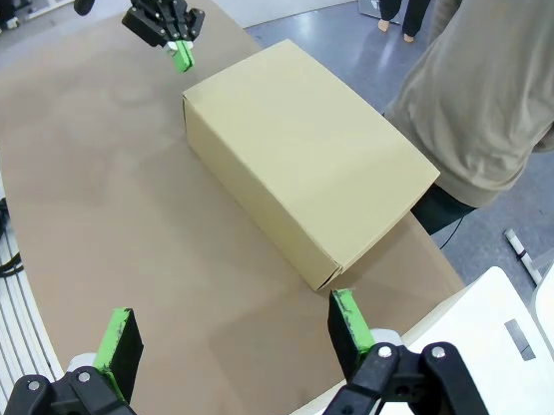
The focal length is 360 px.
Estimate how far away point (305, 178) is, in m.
0.46
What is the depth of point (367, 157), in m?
0.47
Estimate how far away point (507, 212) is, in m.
1.55
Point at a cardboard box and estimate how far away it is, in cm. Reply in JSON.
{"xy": [317, 168], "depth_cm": 46.3}
